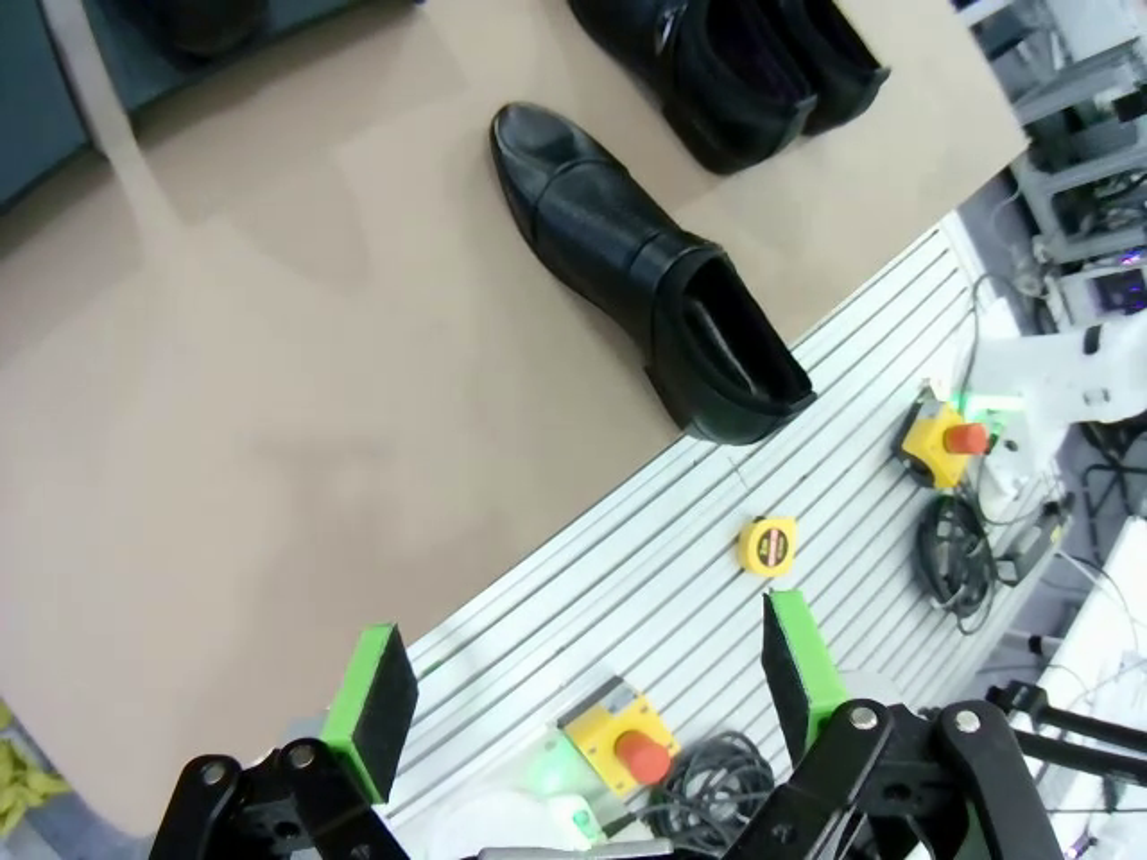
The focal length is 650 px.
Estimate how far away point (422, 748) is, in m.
0.522
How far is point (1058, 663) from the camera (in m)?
0.714
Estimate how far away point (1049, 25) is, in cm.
247.3
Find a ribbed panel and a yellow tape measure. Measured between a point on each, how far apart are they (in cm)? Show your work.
Ribbed panel: pixel (717, 520), depth ~ 62.8 cm
Yellow tape measure: pixel (769, 543), depth ~ 62.2 cm
Difference across the image ~ 5.8 cm
Depth difference = 62.8 - 62.2 = 0.6 cm
Total distance = sqrt(difference across the image**2 + depth difference**2) = sqrt(5.8**2 + 0.6**2) = 5.8 cm
